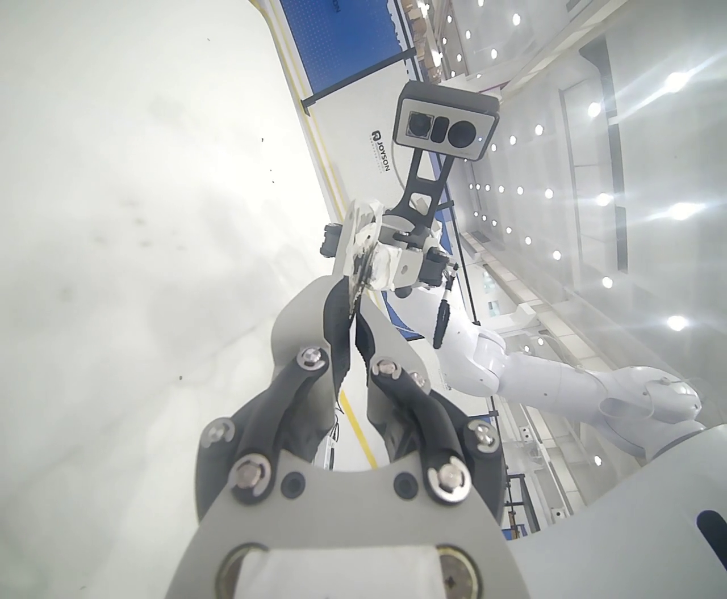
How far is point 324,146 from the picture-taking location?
9.148 ft

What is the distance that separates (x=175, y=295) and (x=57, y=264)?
7.8 centimetres

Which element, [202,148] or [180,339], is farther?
[202,148]

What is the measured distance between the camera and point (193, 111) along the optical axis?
0.273 metres

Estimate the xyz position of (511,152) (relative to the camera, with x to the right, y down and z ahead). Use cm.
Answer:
(356.0, -330.0, 592.3)

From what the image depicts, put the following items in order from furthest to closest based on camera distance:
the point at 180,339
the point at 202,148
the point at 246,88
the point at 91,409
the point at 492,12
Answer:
the point at 492,12 → the point at 246,88 → the point at 202,148 → the point at 180,339 → the point at 91,409

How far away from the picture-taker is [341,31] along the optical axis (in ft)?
7.570

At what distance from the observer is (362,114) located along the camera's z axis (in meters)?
2.585

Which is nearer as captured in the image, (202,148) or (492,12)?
(202,148)

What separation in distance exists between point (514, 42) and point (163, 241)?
7001 mm

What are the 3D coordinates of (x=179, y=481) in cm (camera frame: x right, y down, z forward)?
(-12.3, 13.0, 18.5)

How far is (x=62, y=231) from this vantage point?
0.147 meters

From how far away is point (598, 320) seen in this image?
477.6 centimetres

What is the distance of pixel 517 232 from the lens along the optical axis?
6.556m

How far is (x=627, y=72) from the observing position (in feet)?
9.656

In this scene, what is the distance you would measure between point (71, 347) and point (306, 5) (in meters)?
3.417

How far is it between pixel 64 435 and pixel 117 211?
0.143 meters

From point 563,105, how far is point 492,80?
165.9 centimetres

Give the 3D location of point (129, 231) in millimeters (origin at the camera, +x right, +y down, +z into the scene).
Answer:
(-160, -48, 186)

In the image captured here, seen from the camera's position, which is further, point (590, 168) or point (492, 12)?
point (492, 12)

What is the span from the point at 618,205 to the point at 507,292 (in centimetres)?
311.9

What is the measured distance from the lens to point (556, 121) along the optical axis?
442.3cm

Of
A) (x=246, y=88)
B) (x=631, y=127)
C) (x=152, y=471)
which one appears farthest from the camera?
(x=631, y=127)
